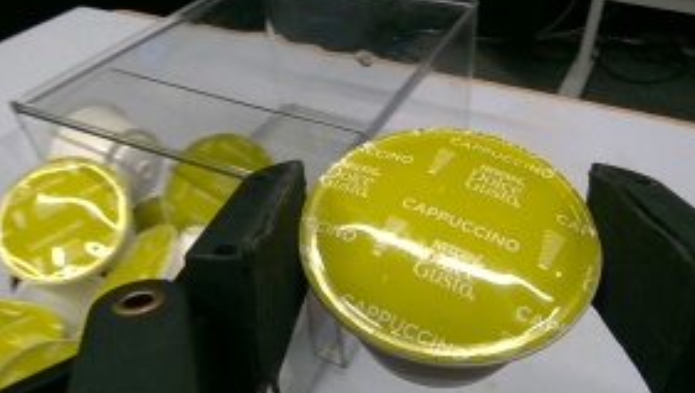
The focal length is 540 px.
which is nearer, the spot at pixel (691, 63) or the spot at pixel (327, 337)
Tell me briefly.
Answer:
the spot at pixel (327, 337)
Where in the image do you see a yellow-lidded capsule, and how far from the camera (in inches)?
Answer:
(451, 228), 3 in
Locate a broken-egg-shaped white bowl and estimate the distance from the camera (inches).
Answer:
I can't find the broken-egg-shaped white bowl in this picture.
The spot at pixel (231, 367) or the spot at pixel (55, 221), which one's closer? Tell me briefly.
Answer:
The spot at pixel (231, 367), it seems.
